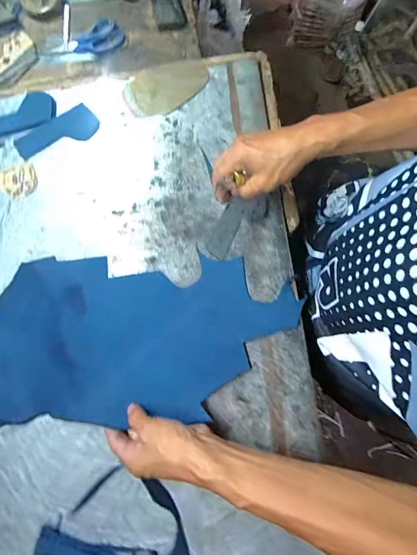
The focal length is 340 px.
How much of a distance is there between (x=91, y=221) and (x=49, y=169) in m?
0.12

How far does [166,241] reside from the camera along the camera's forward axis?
1.647ft

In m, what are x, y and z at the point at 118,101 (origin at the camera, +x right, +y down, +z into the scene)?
(-0.149, -0.297, 0.537)

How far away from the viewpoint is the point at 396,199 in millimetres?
302

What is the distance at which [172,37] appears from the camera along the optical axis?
581mm

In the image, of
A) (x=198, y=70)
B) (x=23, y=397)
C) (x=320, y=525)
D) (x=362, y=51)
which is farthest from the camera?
(x=362, y=51)

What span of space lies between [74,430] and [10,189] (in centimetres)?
36.4

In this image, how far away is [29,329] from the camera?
1.605 feet

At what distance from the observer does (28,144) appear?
53.9 cm

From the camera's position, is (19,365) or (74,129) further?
(74,129)

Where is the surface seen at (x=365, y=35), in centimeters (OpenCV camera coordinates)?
(72.7, -112.4, 137.6)

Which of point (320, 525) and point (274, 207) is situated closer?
point (320, 525)

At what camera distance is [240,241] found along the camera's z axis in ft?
1.61

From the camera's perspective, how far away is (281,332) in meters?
0.47

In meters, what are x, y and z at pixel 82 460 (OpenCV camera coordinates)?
(-0.156, 0.223, 0.474)

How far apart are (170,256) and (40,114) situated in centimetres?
32.7

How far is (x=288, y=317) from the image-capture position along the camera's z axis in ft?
1.54

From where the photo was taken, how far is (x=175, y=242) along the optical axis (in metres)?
0.50

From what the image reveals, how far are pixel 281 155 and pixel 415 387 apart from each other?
25.8 cm

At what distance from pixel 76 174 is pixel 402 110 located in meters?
0.46

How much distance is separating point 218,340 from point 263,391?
0.09 meters

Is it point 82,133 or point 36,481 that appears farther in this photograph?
point 82,133

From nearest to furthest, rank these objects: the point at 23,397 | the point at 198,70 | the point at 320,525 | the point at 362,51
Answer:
the point at 320,525
the point at 23,397
the point at 198,70
the point at 362,51
